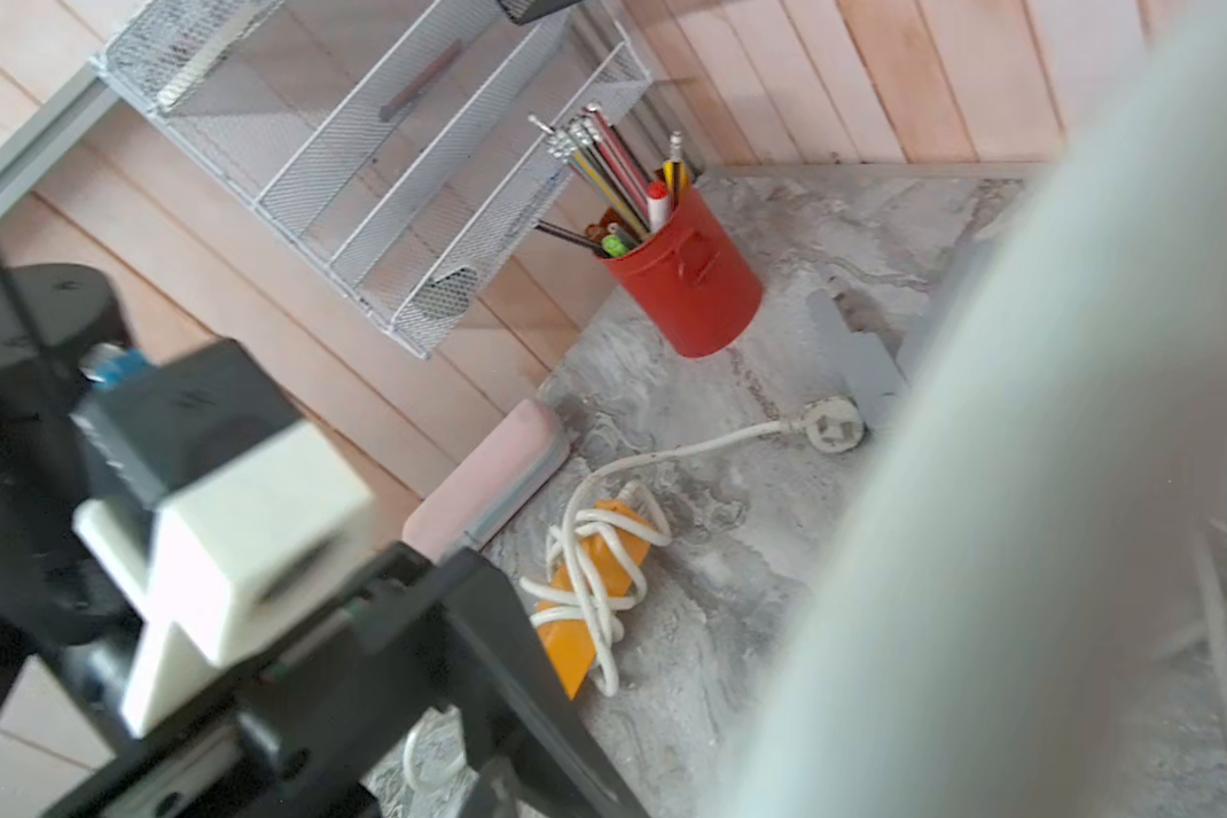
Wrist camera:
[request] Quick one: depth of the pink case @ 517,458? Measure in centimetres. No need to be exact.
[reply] Maybe 66 cm.
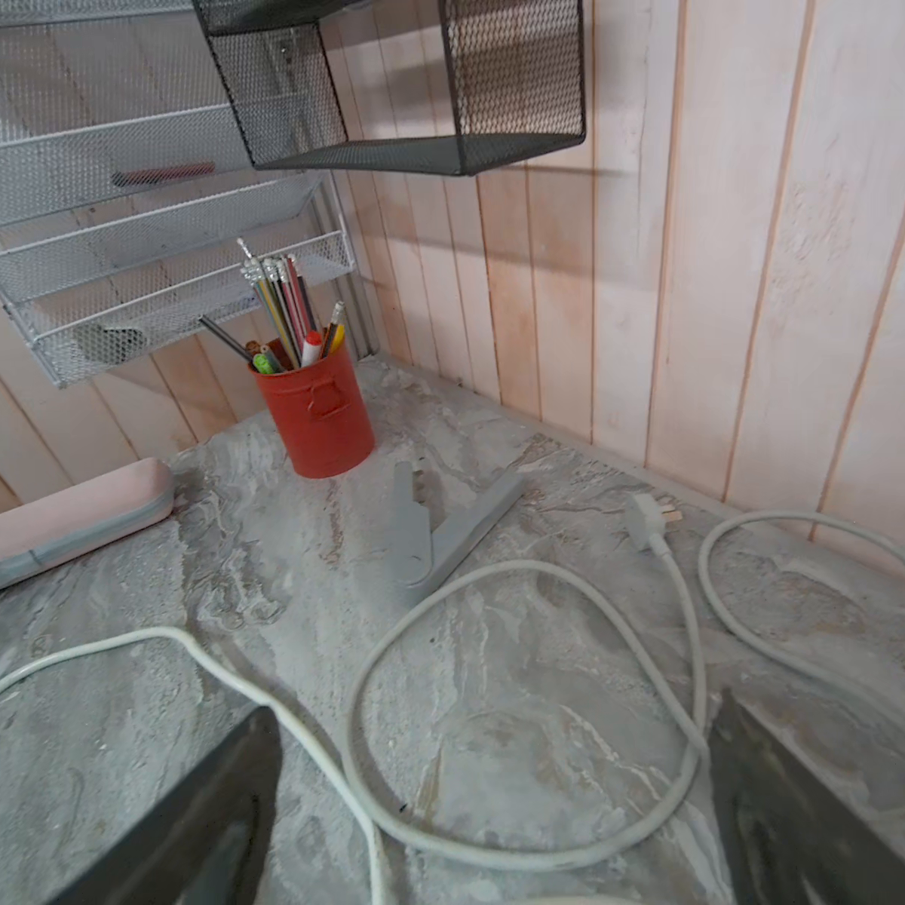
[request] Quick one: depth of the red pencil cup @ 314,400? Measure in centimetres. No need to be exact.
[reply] Maybe 48 cm.
